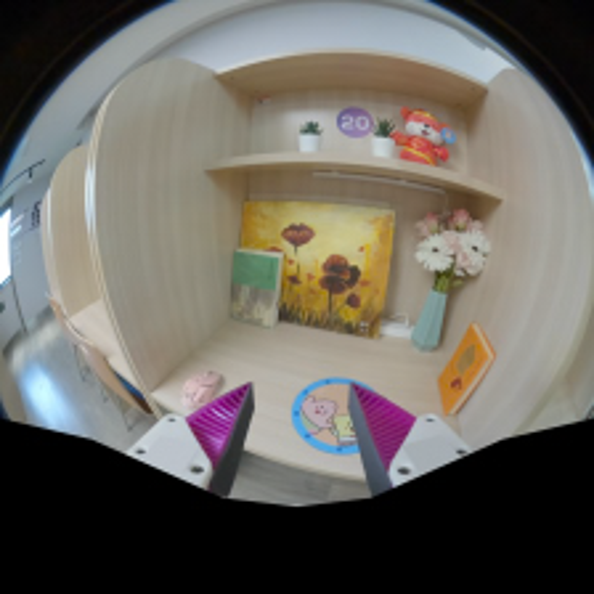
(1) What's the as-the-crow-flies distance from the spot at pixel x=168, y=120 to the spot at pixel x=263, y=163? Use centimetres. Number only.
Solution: 26.3
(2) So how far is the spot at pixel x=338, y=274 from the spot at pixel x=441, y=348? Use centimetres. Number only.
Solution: 42.9
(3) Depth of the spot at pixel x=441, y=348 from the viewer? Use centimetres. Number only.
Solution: 64.5
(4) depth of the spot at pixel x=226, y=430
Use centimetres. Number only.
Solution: 9.2
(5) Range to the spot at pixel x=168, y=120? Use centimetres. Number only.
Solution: 33.4
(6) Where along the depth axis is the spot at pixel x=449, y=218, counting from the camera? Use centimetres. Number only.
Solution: 51.8
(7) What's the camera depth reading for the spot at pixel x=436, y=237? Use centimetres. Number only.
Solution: 52.2
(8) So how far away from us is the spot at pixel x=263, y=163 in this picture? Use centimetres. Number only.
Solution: 46.1
